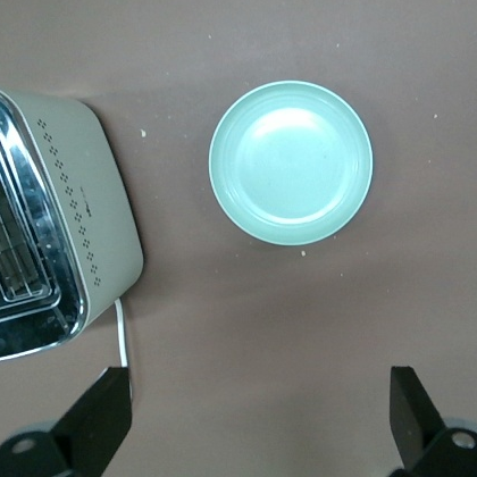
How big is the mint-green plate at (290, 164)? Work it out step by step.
Actual size: about 19.8 cm
Edge pixels: (290, 81), (290, 244)
Size in the image = 244 - 81 = 163 px
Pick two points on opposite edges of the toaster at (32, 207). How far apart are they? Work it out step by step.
Actual size: about 24.3 cm
Edge pixels: (30, 94), (35, 353)
Size in the image = sqrt((35 - 30)^2 + (353 - 94)^2) = 259 px
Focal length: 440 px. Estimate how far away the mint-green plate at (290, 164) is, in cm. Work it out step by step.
Distance from the camera = focal length * actual size / size in the image = 440 * 19.8 / 163 = 53.4 cm
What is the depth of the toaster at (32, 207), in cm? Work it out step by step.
Distance from the camera = focal length * actual size / size in the image = 440 * 24.3 / 259 = 41.3 cm
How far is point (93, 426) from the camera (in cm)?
12.2
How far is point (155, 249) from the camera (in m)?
0.573
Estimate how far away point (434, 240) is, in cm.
56.9
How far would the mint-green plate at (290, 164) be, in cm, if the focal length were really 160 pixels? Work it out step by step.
Distance from the camera = focal length * actual size / size in the image = 160 * 19.8 / 163 = 19.4 cm
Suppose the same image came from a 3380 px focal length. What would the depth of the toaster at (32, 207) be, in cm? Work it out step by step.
Distance from the camera = focal length * actual size / size in the image = 3380 * 24.3 / 259 = 317.1 cm
